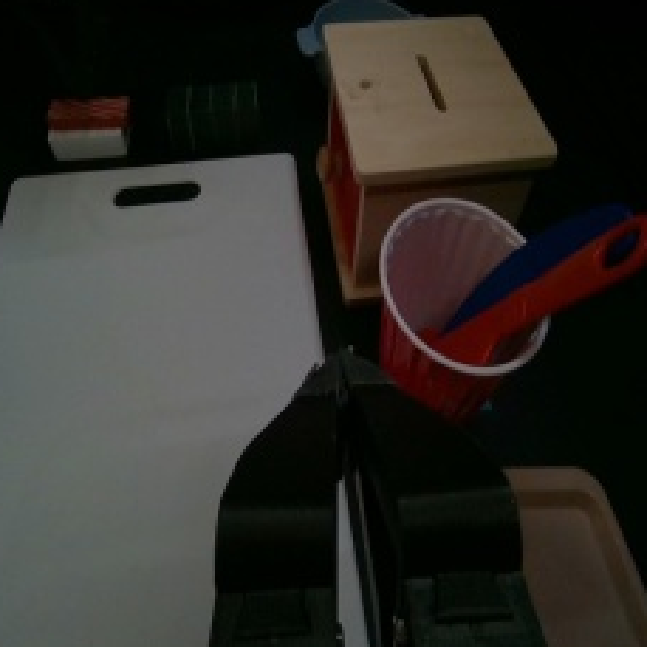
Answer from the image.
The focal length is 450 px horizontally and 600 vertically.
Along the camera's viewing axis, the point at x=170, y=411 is 30.5 cm out.
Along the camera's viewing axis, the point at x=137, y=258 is 37.1 cm out.
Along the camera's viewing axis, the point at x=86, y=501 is 27.3 cm out.
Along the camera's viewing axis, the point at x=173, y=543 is 26.3 cm out.
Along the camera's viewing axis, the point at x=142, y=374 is 31.8 cm out.
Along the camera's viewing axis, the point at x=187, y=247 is 37.9 cm out.
